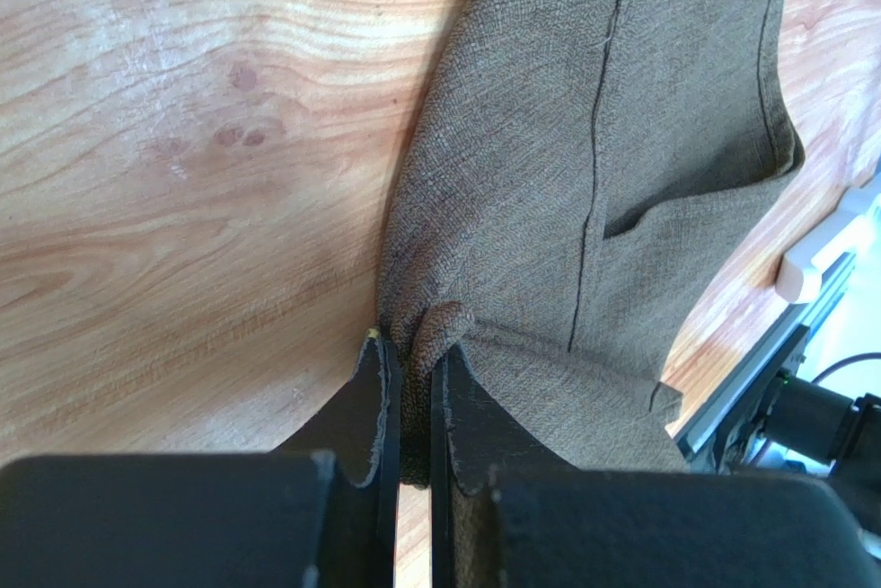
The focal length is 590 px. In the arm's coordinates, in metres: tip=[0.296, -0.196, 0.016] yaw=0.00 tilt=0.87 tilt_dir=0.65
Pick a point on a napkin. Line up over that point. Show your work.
Napkin: pixel (607, 131)
Going straight down, the gripper lands at: (391, 330)
Error right in the picture ≈ 0.094 m
Error up in the picture ≈ 0.043 m
Picture right, in the arm's axes = (cos(yaw), sin(yaw)) = (cos(0.00), sin(0.00)) = (1.000, 0.000)
Picture up, in the arm's axes = (-sin(yaw), cos(yaw)) = (0.000, 1.000)
Move = error right * picture right + error up * picture up = 0.094 * (1.000, 0.000) + 0.043 * (0.000, 1.000) = (0.094, 0.043) m
Goal = tip + move = (0.296, -0.196) + (0.094, 0.043) = (0.390, -0.153) m
Length of the move = sqrt(0.094^2 + 0.043^2) = 0.103 m
Lined up already (within 0.02 m)? 0.103 >= 0.02, so no
